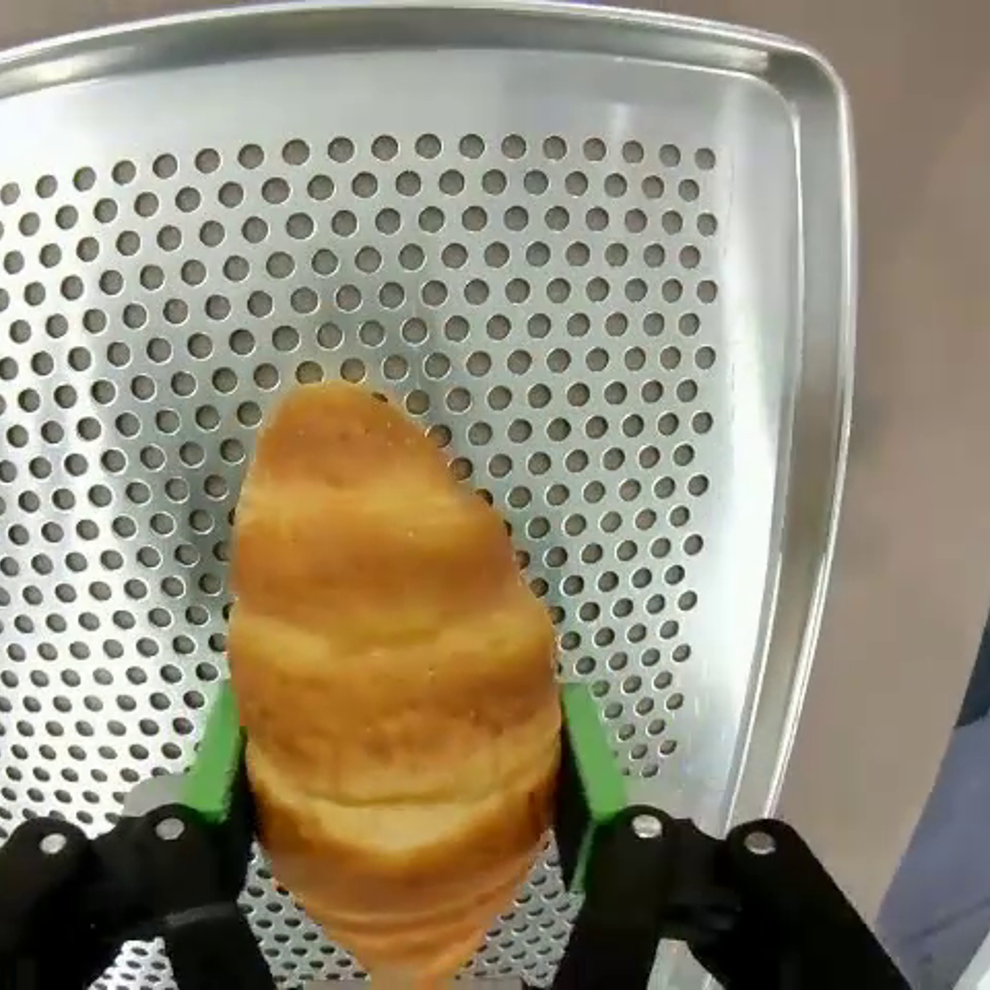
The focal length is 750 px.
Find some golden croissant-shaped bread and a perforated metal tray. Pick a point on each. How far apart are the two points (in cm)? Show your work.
Golden croissant-shaped bread: pixel (392, 644), depth: about 10.8 cm
Perforated metal tray: pixel (44, 273), depth: about 12.8 cm
Offset across the image: about 9.4 cm
Depth offset = 12.8 - 10.8 = 2.0 cm
Straight-line distance = sqrt(offset across the image^2 + depth offset^2) = sqrt(9.4^2 + 2.0^2) = 9.6 cm
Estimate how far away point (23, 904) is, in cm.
7.7
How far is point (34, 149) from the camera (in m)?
0.120
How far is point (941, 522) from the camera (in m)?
0.165
